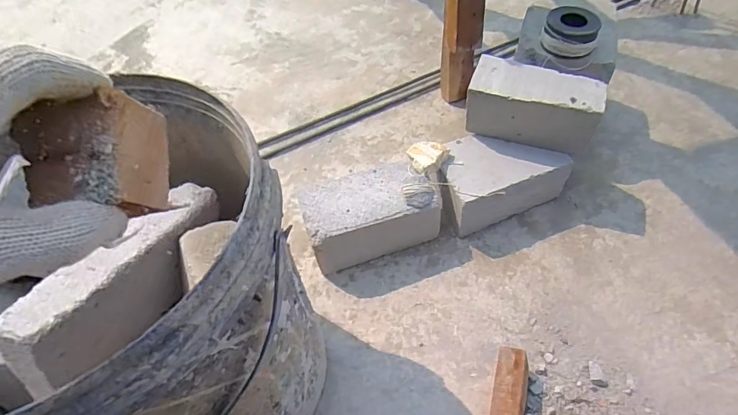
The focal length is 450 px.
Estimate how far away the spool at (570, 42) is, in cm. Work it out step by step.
Endpoints: (570, 5), (570, 70)
True size ≈ 10.5 cm
Size in the image = 70 - 5 = 65 px
Depth = focal length · true size / size in the image = 450 · 10.5 / 65 = 72.7 cm
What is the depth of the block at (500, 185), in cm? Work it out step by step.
Endpoints: (442, 172), (571, 172)
True size ≈ 22.0 cm
Size in the image = 571 - 442 = 129 px
Depth = focal length · true size / size in the image = 450 · 22.0 / 129 = 76.7 cm
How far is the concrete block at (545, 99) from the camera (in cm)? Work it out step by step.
Endpoints: (467, 89), (601, 119)
True size ≈ 21.9 cm
Size in the image = √((601 - 467)² + (119 - 89)²) = 137 px
Depth = focal length · true size / size in the image = 450 · 21.9 / 137 = 71.9 cm
